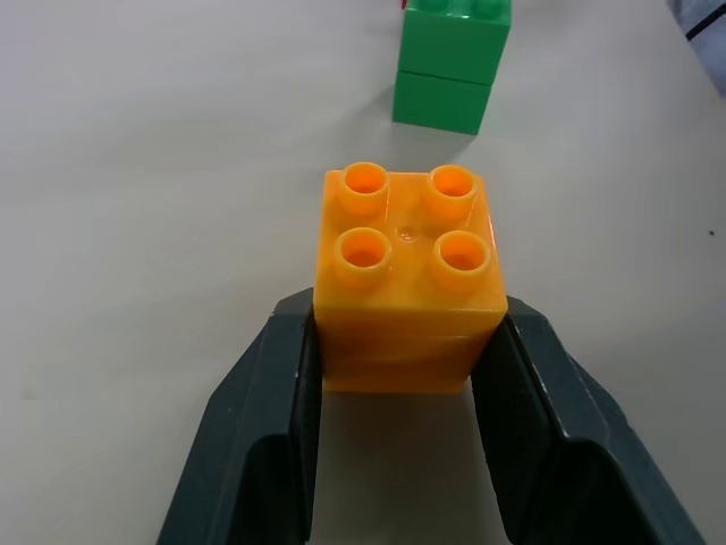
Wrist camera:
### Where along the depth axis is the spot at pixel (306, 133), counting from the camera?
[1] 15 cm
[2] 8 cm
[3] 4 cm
[1]

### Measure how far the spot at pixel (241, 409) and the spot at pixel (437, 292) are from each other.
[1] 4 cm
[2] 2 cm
[1]

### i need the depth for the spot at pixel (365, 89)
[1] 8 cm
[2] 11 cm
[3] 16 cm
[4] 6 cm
[3]

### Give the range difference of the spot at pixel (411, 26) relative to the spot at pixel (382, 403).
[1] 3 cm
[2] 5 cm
[1]

